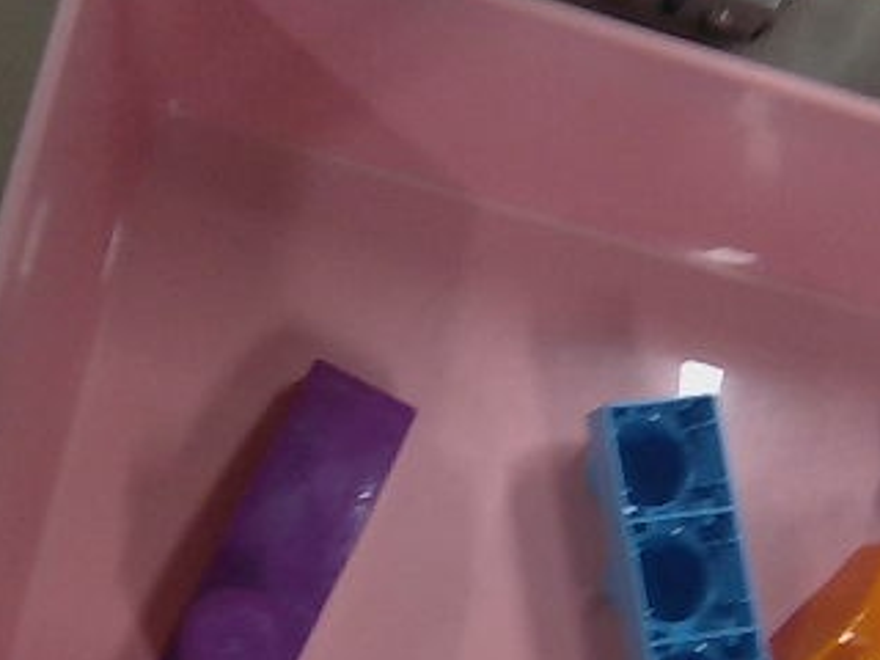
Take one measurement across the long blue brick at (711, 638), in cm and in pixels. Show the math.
Physical size ≈ 3.4 cm
Edges: (634, 654), (761, 629)
Apparent size = √((761 - 634)² + (654 - 629)²) = 129 px
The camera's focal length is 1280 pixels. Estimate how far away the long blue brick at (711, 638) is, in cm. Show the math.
Depth = focal length × physical size / apparent size = 1280 × 3.4 / 129 = 33.7 cm
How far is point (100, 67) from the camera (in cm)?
29.6
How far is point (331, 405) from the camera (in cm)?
34.0
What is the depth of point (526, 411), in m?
0.380
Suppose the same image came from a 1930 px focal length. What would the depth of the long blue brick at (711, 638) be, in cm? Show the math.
Depth = focal length × physical size / apparent size = 1930 × 3.4 / 129 = 50.9 cm
